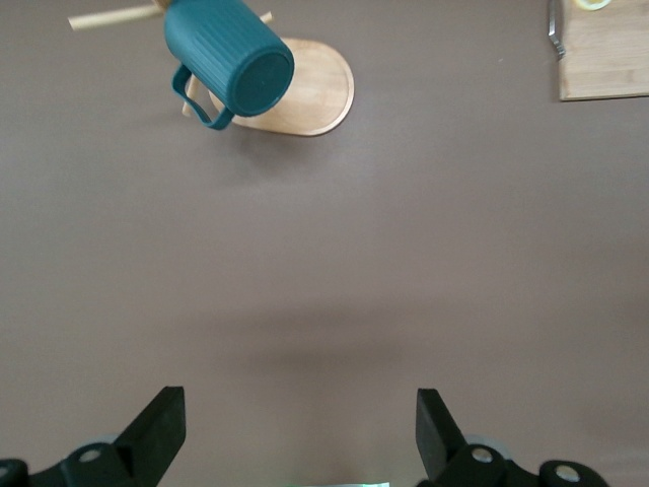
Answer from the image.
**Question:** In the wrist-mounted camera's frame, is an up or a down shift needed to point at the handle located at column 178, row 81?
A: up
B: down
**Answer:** A: up

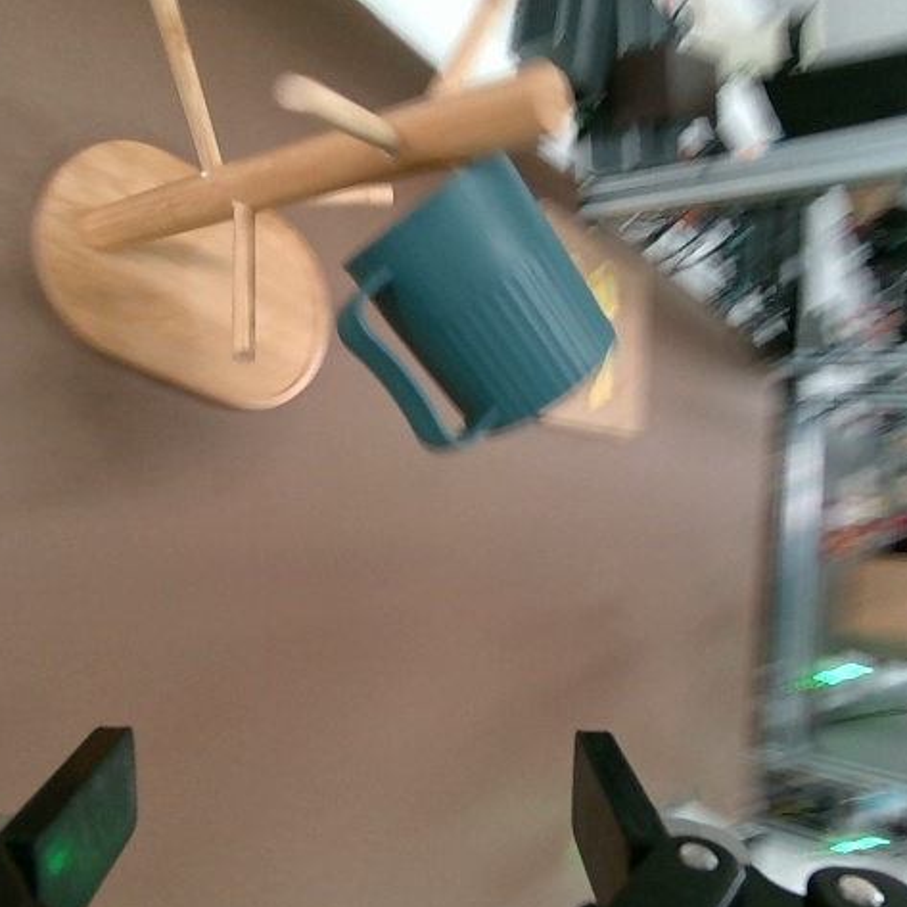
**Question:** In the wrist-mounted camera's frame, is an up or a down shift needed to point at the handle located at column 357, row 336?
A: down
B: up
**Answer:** B: up

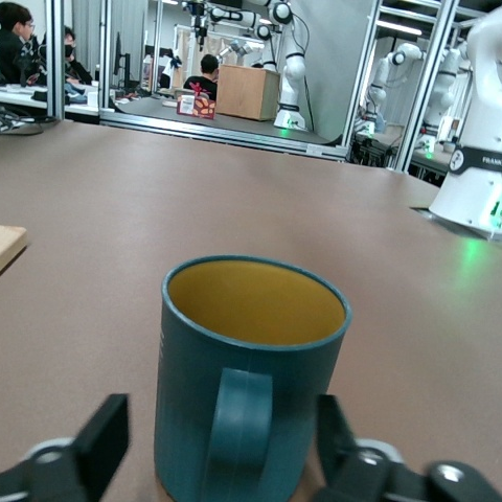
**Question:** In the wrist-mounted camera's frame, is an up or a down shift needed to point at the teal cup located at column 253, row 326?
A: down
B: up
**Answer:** B: up

